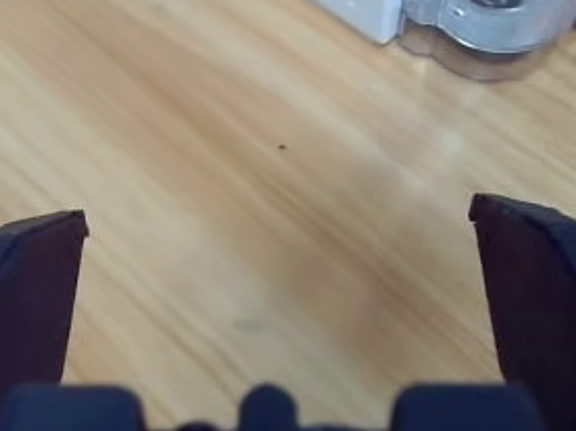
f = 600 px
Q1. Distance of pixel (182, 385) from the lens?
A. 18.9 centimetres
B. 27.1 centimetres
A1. B

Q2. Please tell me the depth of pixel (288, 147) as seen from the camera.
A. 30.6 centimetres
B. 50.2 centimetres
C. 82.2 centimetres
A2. A

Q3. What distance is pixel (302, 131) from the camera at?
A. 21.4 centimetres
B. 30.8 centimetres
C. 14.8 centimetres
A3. B

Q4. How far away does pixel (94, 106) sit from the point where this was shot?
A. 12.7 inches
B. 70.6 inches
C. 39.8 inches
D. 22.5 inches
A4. A

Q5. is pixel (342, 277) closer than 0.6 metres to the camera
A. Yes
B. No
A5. A

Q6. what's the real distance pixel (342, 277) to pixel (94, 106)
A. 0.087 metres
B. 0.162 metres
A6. B

